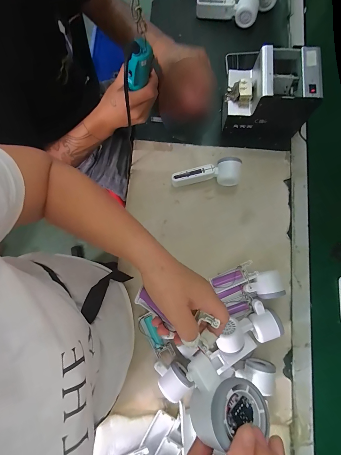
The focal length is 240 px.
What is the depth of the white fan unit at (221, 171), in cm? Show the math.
Opposite edges: (172, 175), (240, 174)
True span ~ 16.4 cm
Span in pixels = sqrt((240 - 172)**2 + (175 - 174)**2) = 68 px
Depth = focal length * true span / span in pixels = 240 * 16.4 / 68 = 57.9 cm
